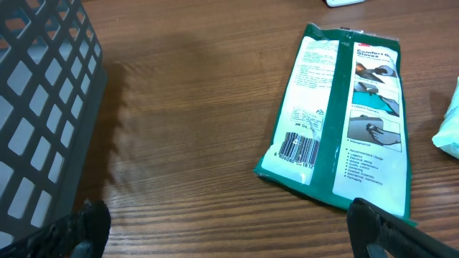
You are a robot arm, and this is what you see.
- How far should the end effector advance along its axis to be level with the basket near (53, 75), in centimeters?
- 13.9 cm
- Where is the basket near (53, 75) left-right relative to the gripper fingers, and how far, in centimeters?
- left by 16.1 cm
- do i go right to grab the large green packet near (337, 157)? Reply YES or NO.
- YES
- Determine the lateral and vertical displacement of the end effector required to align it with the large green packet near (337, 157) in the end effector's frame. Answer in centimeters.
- right by 10.5 cm, down by 5.2 cm
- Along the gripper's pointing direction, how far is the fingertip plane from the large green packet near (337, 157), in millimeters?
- 121 mm
